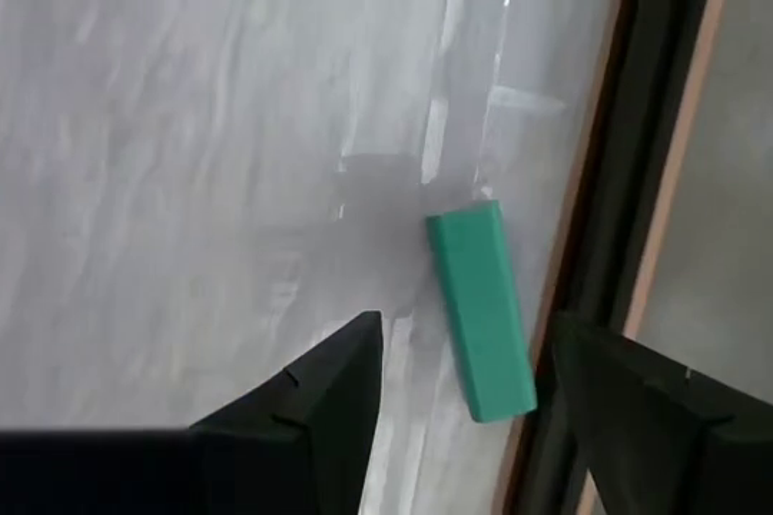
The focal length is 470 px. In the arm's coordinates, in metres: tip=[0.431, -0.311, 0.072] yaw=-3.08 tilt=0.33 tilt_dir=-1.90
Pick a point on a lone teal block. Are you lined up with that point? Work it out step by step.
Lone teal block: pixel (483, 311)
Going straight down, the gripper lands at: (421, 296)
Gap right in the picture ≈ 0.020 m
Gap up in the picture ≈ -0.004 m
Picture right, in the arm's axes = (cos(yaw), sin(yaw)) = (cos(-3.08), sin(-3.08)) = (-0.998, -0.062)
Picture up, in the arm's axes = (-sin(yaw), cos(yaw)) = (0.062, -0.998)
Move = gap right · picture right + gap up · picture up = 0.020 · (-0.998, -0.062) + (-0.004) · (0.062, -0.998) = (-0.020, 0.003) m
New position = tip + move = (0.431, -0.311) + (-0.020, 0.003) = (0.411, -0.308) m
Length of the move = √((-0.020)² + 0.003²) = 0.02022 m
Lined up (within 0.02 m)? 0.02022 ≥ 0.02, so no
